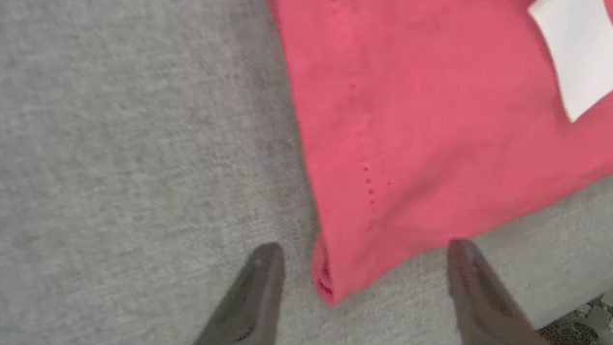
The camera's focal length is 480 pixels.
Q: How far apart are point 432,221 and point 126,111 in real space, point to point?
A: 7.4 cm
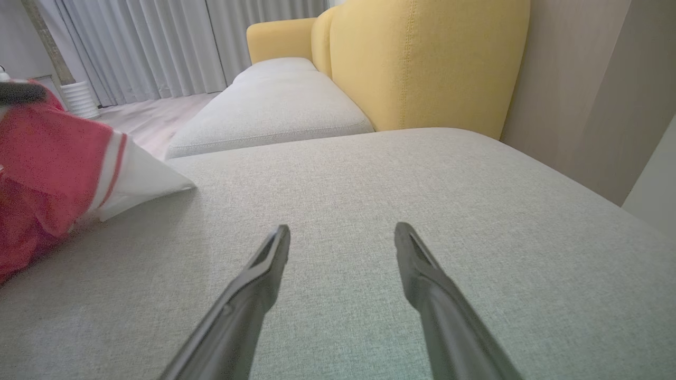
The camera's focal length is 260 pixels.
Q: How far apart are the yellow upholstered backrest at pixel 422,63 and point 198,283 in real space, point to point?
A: 59.7 cm
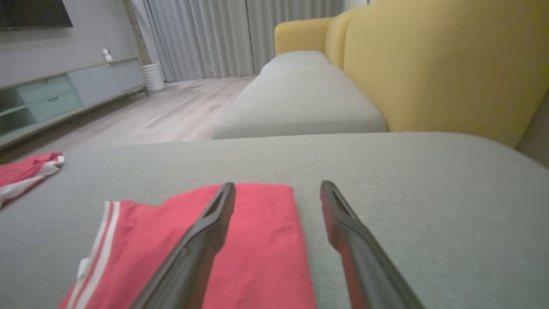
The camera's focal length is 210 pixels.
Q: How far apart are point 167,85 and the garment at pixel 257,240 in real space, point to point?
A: 415.5 cm
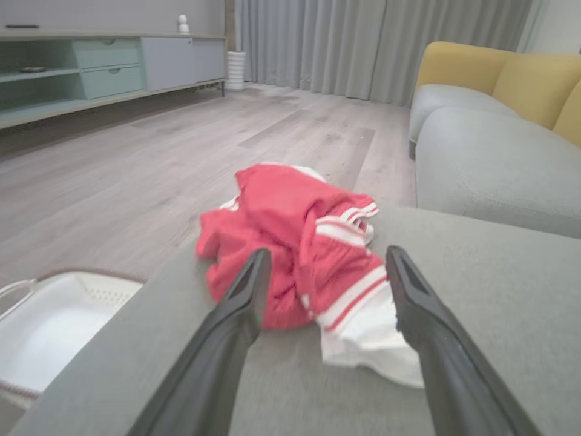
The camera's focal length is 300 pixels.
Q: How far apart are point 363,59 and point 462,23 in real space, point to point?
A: 109.3 cm
